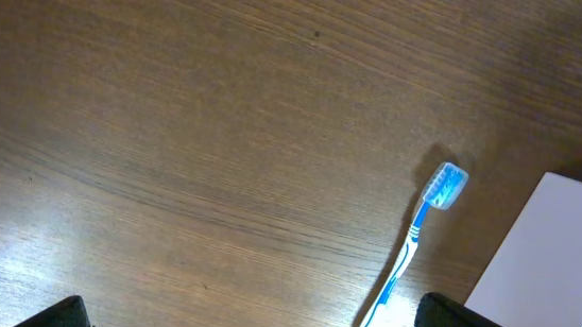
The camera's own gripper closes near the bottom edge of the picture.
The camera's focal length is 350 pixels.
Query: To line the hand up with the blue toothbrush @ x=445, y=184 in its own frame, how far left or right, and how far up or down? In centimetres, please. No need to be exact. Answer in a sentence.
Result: The in-plane displacement from the gripper axis to the blue toothbrush @ x=445, y=184 amounts to 15 centimetres to the right and 4 centimetres down.
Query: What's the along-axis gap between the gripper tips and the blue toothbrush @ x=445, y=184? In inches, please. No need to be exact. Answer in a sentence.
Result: The axial distance from the jaws to the blue toothbrush @ x=445, y=184 is 7 inches.
